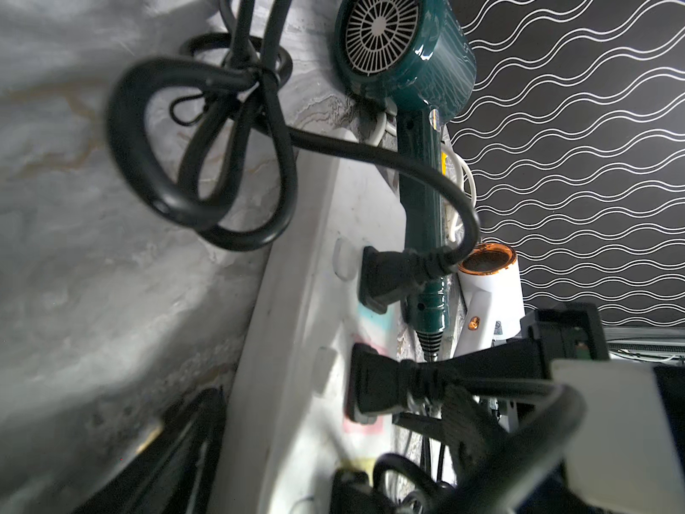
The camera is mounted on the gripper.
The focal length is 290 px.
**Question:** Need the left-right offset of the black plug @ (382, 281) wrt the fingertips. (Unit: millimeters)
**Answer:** Right by 21 mm

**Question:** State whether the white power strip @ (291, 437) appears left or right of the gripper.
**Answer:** Left

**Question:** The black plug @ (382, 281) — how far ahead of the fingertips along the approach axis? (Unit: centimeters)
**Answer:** 4.7 cm

